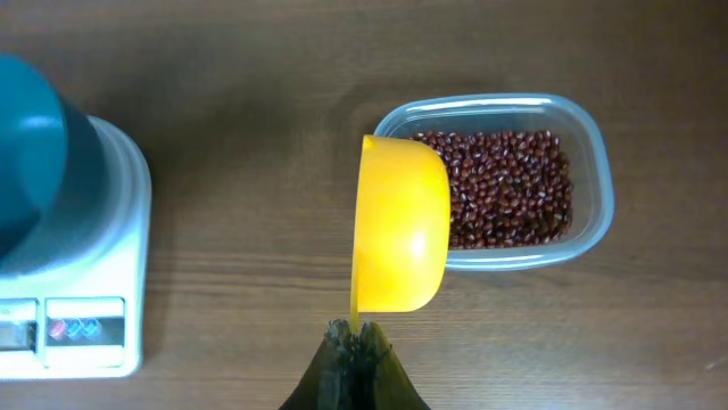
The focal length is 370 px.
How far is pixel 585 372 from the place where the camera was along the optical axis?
0.286m

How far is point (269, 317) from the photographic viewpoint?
30.9 centimetres

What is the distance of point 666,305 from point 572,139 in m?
0.159

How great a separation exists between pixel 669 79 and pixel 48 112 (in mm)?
542

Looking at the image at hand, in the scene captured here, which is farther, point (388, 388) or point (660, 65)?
point (660, 65)

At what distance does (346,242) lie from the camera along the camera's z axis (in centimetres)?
32.0

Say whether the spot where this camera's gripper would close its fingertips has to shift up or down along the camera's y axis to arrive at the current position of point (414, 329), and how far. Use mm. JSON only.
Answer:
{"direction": "down", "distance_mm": 67}

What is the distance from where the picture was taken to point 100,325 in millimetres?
296

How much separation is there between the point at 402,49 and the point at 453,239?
0.199 meters

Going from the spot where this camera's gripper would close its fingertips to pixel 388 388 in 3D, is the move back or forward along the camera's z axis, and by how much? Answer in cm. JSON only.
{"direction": "back", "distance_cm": 3.4}

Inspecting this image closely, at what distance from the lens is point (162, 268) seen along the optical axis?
32.4 centimetres

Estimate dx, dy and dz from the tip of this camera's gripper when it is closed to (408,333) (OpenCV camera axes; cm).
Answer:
(3.9, 7.0, 20.5)

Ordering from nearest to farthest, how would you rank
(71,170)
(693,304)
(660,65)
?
1. (71,170)
2. (693,304)
3. (660,65)

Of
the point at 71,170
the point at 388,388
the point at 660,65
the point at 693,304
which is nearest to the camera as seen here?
the point at 388,388

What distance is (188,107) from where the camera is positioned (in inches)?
14.13

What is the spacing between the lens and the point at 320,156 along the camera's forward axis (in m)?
0.339

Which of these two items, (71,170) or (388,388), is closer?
(388,388)

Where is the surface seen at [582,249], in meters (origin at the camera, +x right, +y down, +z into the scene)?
(0.143, 0.029, 0.236)

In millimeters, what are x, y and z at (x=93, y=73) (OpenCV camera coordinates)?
(-273, -134, 374)

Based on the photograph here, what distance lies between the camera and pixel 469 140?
0.944ft

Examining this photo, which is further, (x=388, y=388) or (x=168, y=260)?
(x=168, y=260)

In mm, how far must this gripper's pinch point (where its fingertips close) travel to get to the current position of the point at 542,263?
187

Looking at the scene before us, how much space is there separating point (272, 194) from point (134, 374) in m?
0.188

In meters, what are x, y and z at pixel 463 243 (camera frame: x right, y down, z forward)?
(0.076, 0.029, 0.274)

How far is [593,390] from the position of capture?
0.283 m

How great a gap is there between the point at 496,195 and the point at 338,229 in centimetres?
13.3

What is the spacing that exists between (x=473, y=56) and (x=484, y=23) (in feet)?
0.127
